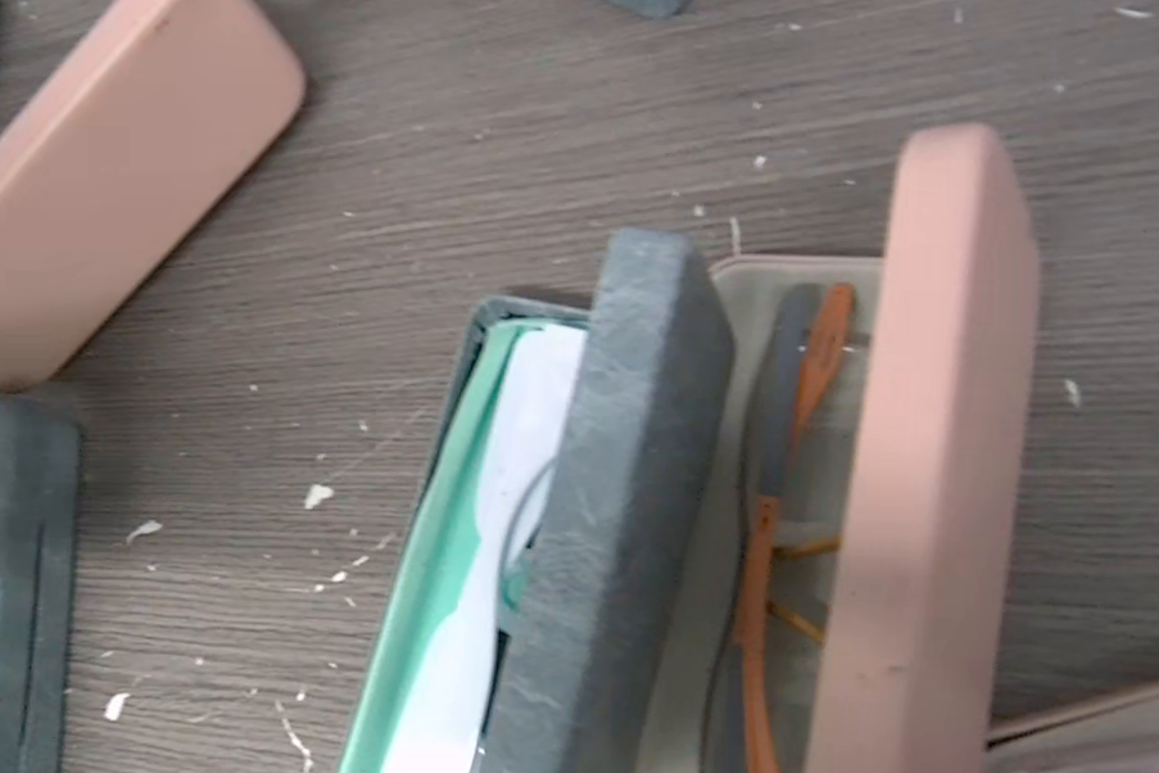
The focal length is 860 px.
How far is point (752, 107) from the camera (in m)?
0.26
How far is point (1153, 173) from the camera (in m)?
0.21
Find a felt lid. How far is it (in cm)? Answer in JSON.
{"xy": [571, 696], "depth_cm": 16.6}
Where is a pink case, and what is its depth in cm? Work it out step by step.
Pixel: (170, 96)
Edges: (12, 122), (167, 253)
Size in pixels = √((167 − 12)² + (253 − 122)²) = 203 px
Physical size ≈ 6.4 cm
Distance = focal length × physical size ÷ size in pixels = 860 × 6.4 ÷ 203 = 27.1 cm
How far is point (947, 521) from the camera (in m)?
0.15
